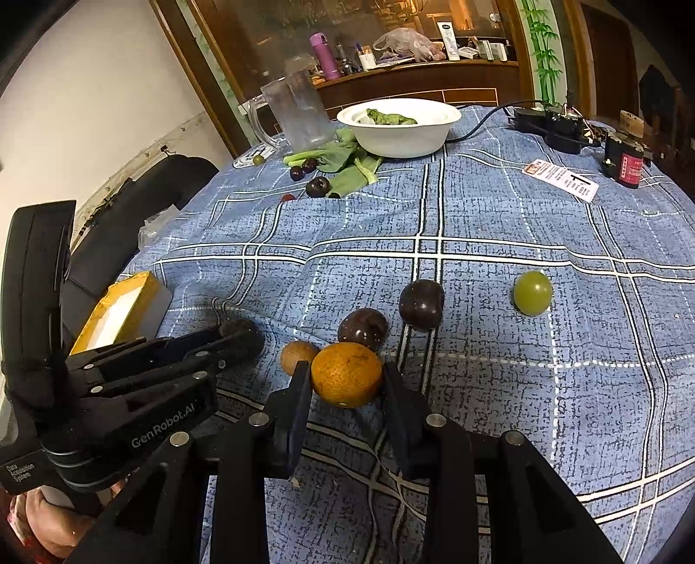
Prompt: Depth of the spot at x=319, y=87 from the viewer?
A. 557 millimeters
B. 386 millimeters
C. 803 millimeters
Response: C.

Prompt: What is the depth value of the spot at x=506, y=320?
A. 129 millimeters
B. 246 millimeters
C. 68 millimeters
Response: A.

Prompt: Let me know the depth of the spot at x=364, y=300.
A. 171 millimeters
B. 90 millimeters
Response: A.

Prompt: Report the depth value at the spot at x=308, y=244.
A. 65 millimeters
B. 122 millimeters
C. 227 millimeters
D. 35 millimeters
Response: C.

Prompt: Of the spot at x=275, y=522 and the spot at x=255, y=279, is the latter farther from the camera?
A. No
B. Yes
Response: B.

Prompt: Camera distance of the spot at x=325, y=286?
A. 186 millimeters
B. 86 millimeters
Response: A.

